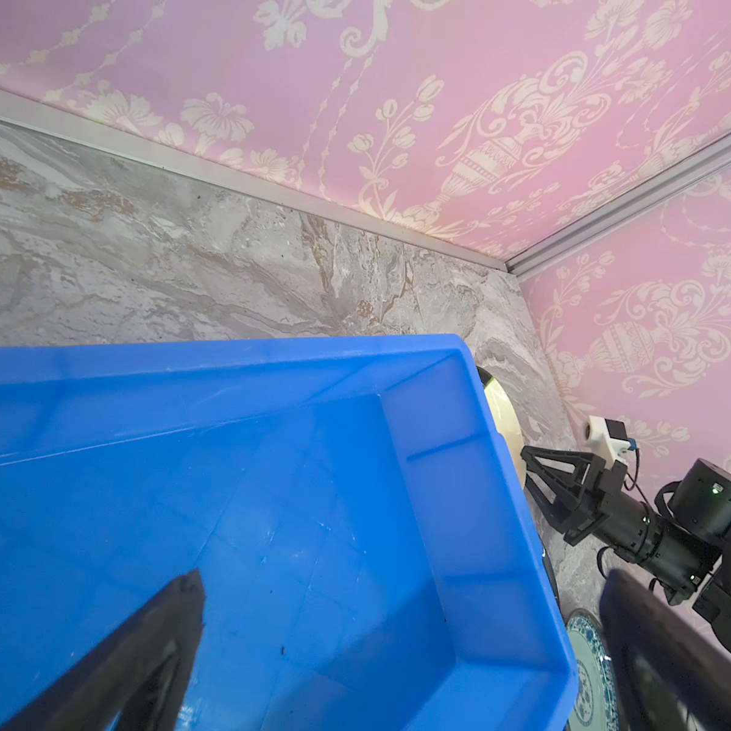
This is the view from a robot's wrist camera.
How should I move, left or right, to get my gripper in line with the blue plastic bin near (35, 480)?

left

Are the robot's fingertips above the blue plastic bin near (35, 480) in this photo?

no

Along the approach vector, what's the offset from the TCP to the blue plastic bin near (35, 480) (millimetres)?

77

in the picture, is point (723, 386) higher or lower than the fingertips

higher

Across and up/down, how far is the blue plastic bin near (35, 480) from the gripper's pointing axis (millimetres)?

left by 162 / down by 39

